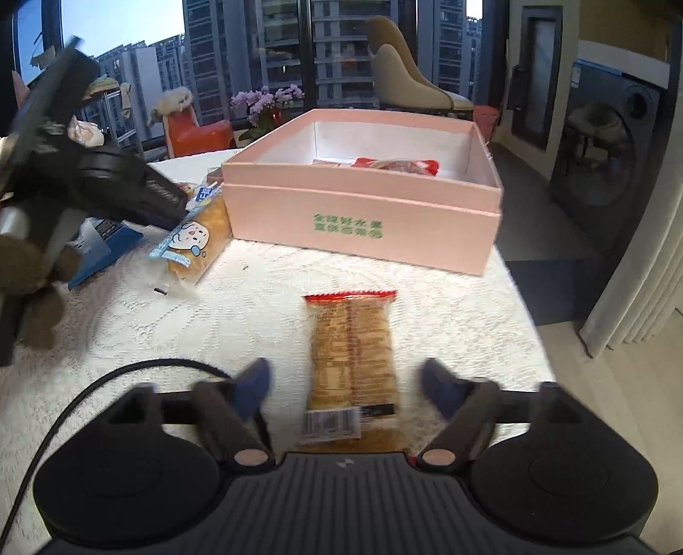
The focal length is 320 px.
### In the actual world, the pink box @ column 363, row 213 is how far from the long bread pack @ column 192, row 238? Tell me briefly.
Approximately 12 centimetres.

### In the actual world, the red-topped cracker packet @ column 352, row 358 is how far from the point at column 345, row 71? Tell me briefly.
Approximately 220 centimetres.

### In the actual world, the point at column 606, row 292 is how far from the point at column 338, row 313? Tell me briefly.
Approximately 84 centimetres.

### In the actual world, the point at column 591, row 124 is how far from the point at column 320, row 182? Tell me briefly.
Approximately 160 centimetres.

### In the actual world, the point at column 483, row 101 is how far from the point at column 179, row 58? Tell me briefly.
Approximately 227 centimetres.

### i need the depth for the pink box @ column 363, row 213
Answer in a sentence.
That's 20 centimetres.

